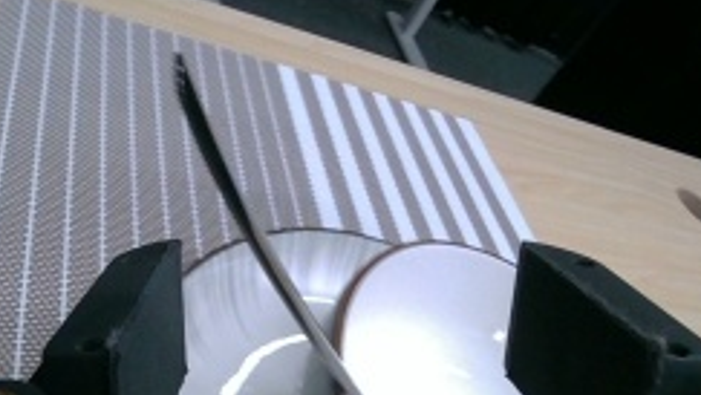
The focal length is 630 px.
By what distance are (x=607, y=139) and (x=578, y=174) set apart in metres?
0.10

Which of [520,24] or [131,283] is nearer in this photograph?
[131,283]

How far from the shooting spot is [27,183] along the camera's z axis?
0.23 metres

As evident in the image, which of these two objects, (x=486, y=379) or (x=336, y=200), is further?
(x=336, y=200)

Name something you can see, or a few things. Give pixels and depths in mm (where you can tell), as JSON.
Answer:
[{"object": "white bowl", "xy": [454, 318], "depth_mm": 200}, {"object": "spoon", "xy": [287, 286]}]

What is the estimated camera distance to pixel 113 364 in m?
0.06

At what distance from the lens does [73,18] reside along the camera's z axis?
316mm

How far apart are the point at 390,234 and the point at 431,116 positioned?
13.9 centimetres

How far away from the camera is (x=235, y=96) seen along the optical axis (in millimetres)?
337

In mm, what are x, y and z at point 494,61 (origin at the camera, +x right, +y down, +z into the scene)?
(561, -530, 2581)

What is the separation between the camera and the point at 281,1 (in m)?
2.03

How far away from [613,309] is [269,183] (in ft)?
0.77

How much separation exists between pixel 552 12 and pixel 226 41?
2624mm

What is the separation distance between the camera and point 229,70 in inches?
13.87

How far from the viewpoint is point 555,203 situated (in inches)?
17.04

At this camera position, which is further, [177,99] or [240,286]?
[177,99]

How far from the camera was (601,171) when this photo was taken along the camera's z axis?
0.51 meters

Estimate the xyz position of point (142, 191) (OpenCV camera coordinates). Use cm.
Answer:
(-8.7, -0.2, 25.7)
